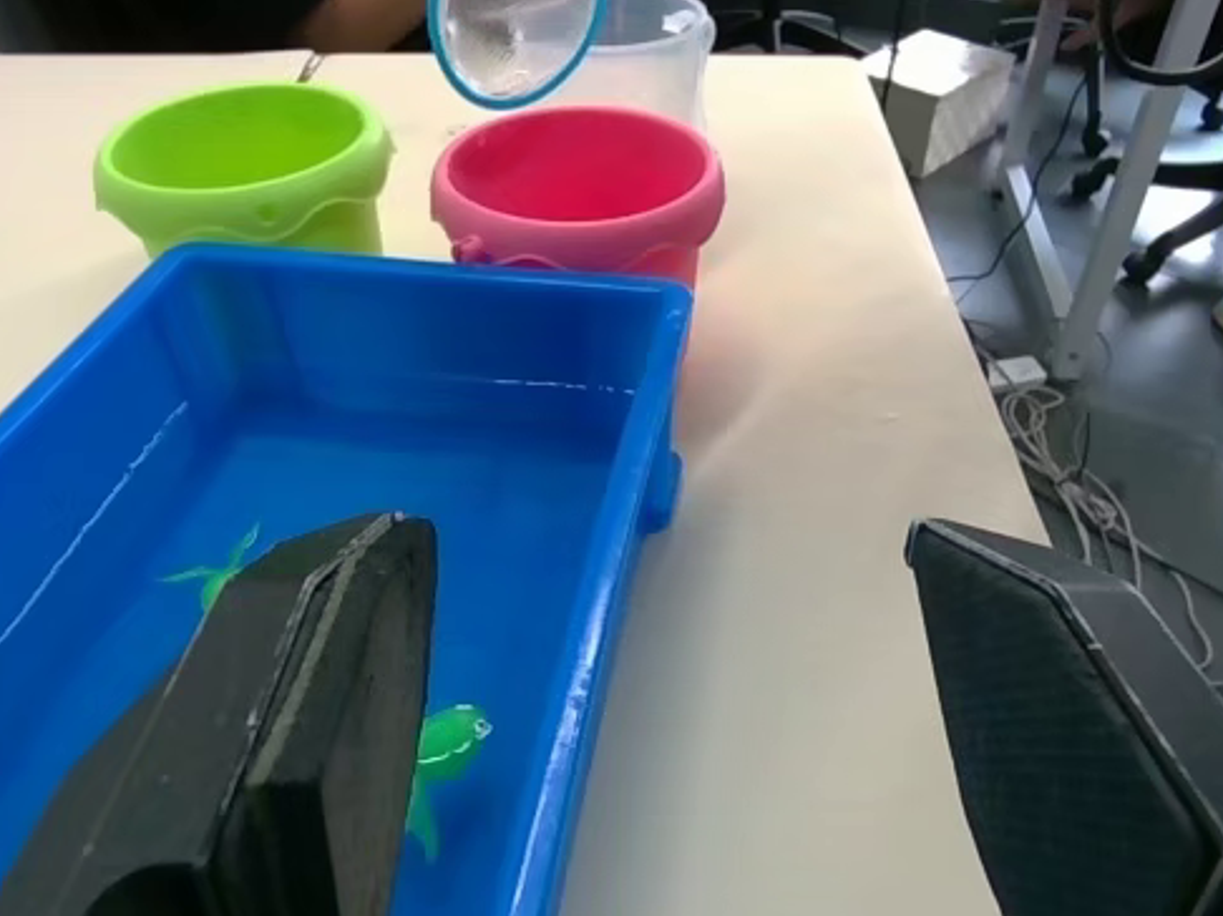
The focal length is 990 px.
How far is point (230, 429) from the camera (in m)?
0.351
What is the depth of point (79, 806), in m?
0.056
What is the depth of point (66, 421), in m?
0.274
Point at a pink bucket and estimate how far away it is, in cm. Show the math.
Pixel: (615, 164)
Endpoints: (433, 172), (723, 204)
Size in the image = √((723 − 433)² + (204 − 172)²) = 292 px
Physical size ≈ 10.2 cm
Distance from the camera = focal length × physical size / size in the image = 990 × 10.2 / 292 = 34.6 cm
